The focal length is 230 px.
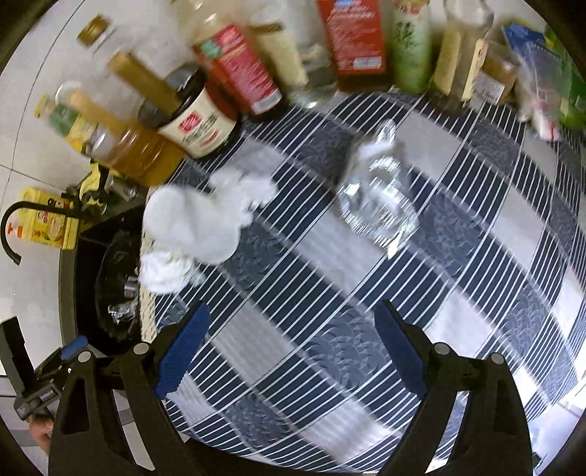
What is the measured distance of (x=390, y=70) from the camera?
0.191 meters

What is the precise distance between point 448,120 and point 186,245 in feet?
1.062

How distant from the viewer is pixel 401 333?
3.14 inches

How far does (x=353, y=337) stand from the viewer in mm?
192

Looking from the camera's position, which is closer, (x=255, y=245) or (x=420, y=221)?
(x=420, y=221)

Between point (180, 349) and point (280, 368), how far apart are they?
159 millimetres

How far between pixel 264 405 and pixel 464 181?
0.326m

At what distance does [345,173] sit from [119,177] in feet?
1.229

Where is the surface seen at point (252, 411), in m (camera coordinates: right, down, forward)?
(-0.043, 0.195, 0.205)

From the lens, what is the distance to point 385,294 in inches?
7.49

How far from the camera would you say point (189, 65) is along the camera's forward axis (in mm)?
187

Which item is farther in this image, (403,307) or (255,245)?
(255,245)

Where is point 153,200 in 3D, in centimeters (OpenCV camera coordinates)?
(-13.1, -4.1, 18.4)

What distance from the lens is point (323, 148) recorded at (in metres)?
0.236

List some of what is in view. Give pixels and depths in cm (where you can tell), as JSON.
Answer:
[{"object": "bin", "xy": [116, 263], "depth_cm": 48.4}, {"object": "tissue", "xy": [197, 219], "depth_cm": 19.2}, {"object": "crushed clear bottle", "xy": [377, 198]}, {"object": "black faucet", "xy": [4, 226]}, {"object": "cloth", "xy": [366, 347], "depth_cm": 18.6}]

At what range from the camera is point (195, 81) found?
0.598ft

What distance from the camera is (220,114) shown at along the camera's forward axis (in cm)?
23.1
